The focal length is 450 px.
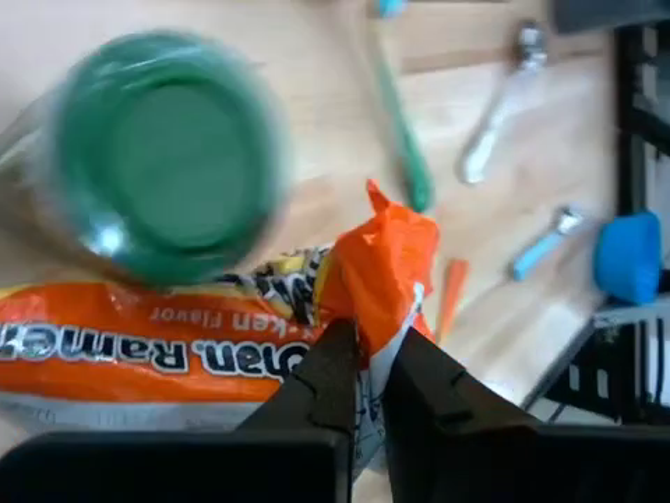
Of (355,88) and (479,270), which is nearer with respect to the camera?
(355,88)

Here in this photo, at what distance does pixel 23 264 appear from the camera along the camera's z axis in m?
0.145

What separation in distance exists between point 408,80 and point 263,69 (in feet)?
0.359

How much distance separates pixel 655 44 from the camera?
1.953ft

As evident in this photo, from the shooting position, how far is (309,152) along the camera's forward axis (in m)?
0.228

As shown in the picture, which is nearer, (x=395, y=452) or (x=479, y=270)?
(x=395, y=452)

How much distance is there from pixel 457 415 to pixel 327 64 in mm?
205

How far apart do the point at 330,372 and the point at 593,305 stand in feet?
2.087

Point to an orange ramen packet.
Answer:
[145,348]

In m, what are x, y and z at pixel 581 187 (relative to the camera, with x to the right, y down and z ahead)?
(0.280, -0.072, 0.524)

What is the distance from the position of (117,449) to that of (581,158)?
22.50 inches

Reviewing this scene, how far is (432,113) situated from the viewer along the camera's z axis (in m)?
0.299

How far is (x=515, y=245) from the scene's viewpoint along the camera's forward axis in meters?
0.418

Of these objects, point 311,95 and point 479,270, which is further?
point 479,270

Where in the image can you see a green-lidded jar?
(168, 154)

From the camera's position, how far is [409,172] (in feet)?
0.942

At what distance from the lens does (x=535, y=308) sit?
18.58 inches

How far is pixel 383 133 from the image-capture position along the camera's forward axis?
0.266 m

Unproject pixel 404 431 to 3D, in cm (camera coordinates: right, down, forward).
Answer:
(1.1, 2.8, 7.1)
